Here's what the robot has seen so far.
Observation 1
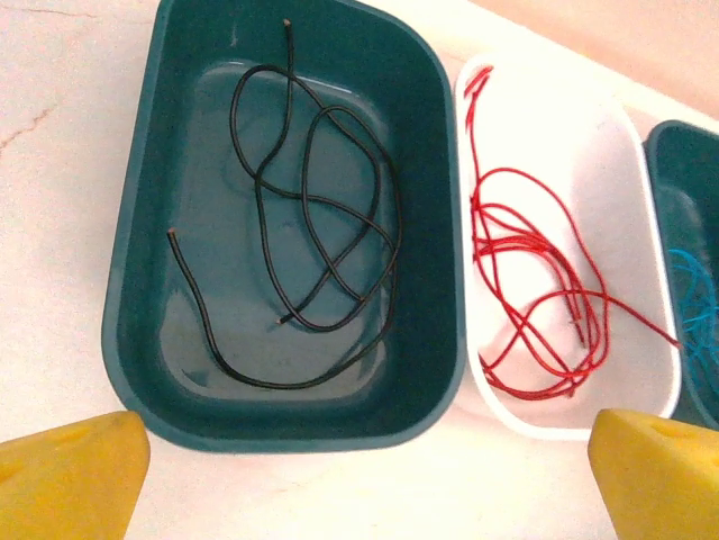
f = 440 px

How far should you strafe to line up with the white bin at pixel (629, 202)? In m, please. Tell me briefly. Just about 0.194 m to the right.
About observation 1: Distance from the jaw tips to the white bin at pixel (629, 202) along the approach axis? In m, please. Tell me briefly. 0.243 m forward.
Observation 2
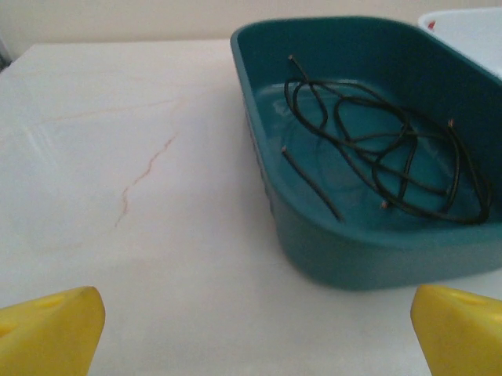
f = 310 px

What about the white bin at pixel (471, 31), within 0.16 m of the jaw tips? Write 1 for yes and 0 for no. 0
